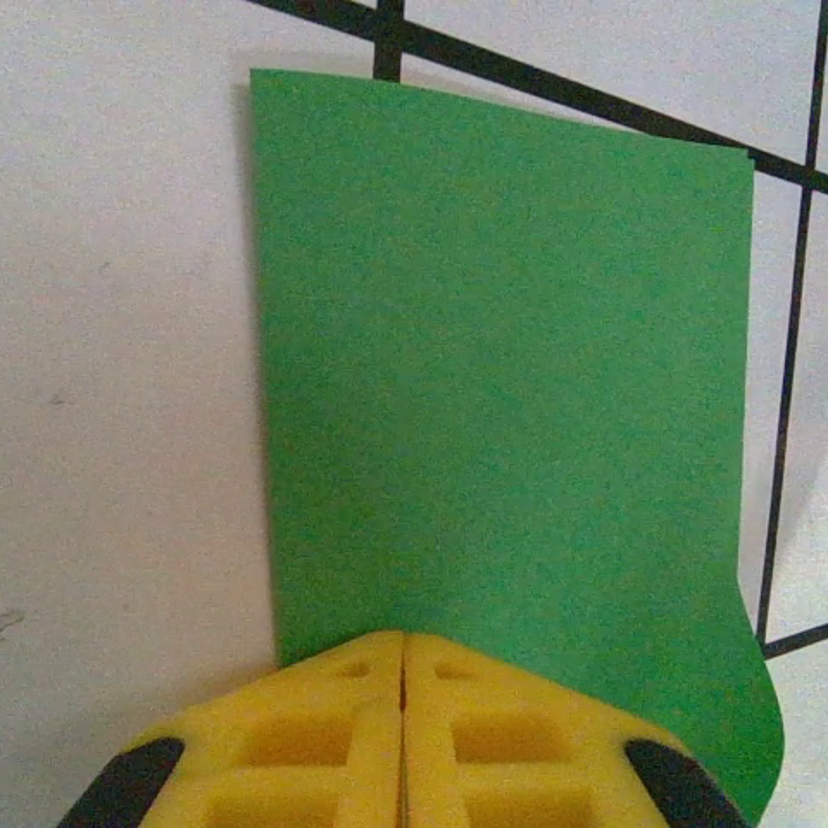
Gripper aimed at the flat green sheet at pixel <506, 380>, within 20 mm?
no
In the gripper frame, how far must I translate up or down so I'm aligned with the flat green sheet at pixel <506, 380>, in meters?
0.033 m up
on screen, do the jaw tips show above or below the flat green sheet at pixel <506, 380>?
below
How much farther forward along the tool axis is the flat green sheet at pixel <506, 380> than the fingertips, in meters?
0.023 m
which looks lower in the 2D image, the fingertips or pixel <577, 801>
pixel <577, 801>
